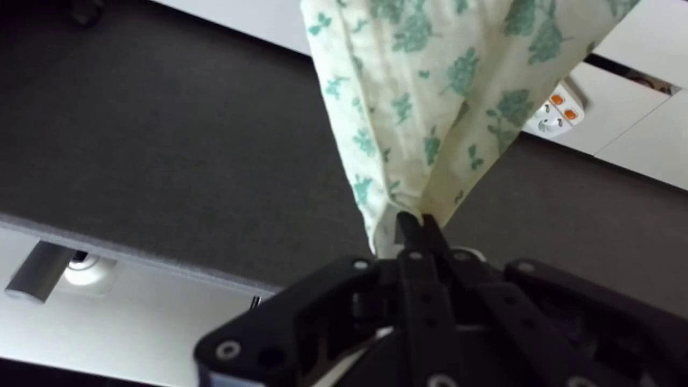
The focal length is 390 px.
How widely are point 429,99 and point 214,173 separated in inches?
17.24

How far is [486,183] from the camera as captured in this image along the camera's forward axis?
2.138ft

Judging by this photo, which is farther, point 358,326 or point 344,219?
point 344,219

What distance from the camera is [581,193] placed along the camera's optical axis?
2.275 feet

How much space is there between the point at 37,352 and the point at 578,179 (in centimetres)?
97.8

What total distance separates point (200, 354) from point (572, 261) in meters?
0.661

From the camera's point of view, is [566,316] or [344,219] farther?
[344,219]

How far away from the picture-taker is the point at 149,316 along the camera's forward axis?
724mm

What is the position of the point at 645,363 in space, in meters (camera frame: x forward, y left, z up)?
(0.095, -0.072, -0.040)

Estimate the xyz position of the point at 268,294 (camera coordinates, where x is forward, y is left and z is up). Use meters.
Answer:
(0.485, 0.096, -0.122)

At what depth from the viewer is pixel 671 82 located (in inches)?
22.21

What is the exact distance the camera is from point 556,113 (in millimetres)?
637

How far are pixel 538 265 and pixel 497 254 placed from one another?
1.646 ft

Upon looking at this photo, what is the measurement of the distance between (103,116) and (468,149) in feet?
1.784

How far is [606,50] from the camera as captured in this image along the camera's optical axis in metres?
0.546

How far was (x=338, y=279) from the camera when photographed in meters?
0.112

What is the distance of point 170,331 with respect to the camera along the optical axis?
2.365ft

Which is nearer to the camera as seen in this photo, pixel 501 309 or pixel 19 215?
pixel 501 309

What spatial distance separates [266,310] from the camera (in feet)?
0.324

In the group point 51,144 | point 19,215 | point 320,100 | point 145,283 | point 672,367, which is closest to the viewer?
point 672,367

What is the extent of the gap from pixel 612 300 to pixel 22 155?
1.995ft

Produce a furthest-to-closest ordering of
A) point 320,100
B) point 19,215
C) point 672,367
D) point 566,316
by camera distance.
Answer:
point 320,100 → point 19,215 → point 566,316 → point 672,367

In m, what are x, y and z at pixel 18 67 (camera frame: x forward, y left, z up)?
(0.543, 0.451, 0.175)
